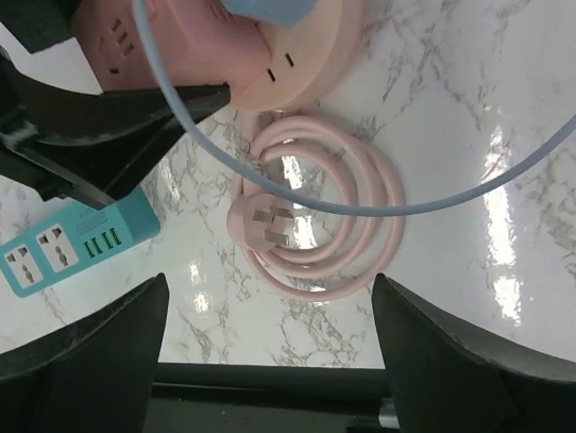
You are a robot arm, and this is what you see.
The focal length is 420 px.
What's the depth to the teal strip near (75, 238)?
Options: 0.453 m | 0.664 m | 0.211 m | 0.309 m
0.309 m
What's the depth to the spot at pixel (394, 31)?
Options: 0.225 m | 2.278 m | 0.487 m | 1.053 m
0.225 m
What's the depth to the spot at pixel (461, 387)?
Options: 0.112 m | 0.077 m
0.077 m
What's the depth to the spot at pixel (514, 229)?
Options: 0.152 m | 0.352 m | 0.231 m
0.231 m
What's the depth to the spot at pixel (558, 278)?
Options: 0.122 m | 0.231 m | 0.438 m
0.231 m
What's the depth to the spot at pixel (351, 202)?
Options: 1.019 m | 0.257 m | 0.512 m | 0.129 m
0.257 m
